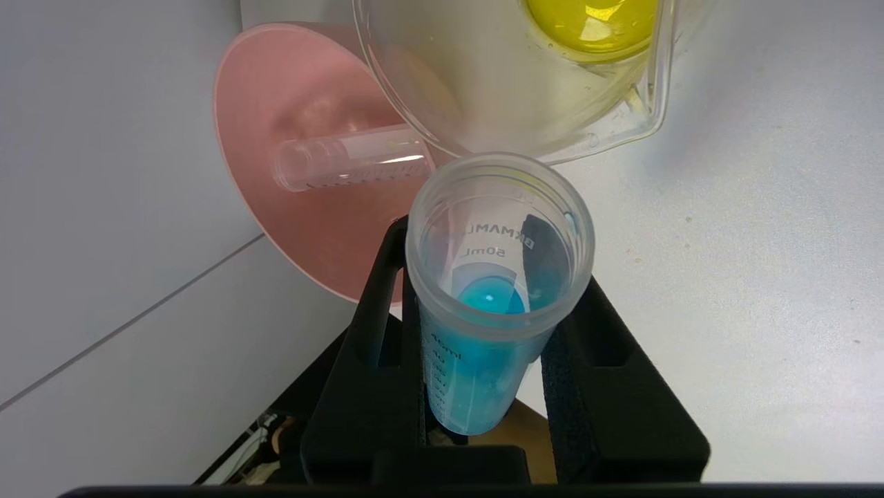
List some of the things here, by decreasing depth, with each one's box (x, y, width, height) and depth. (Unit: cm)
1. pink plastic cup: [214, 24, 211, 278], 24.2 cm
2. clear plastic beaker: [354, 0, 359, 164], 23.3 cm

